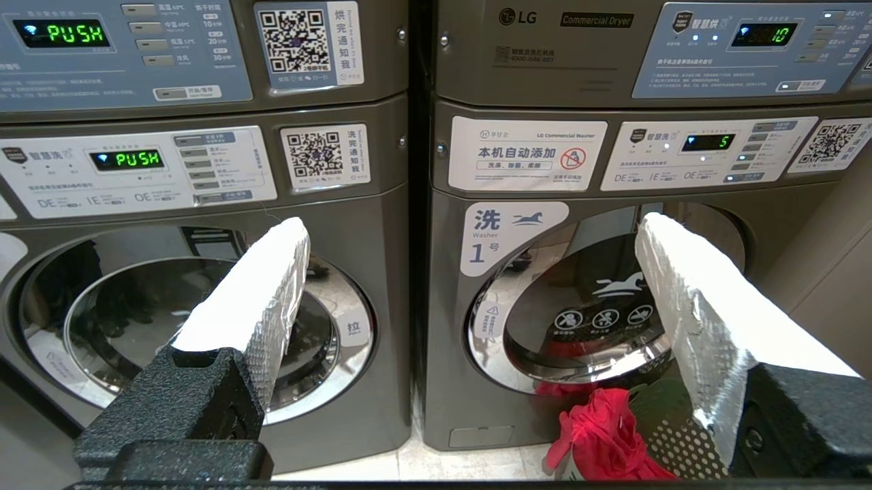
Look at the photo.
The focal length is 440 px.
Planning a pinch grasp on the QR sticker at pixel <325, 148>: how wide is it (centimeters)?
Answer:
The QR sticker at pixel <325, 148>: about 9.8cm.
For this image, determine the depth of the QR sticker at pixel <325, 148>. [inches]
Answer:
21.3in, roughly.
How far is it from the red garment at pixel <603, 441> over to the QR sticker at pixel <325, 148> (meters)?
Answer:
I'd say 0.829m.
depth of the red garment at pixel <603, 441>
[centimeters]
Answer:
Maybe 93.8cm.
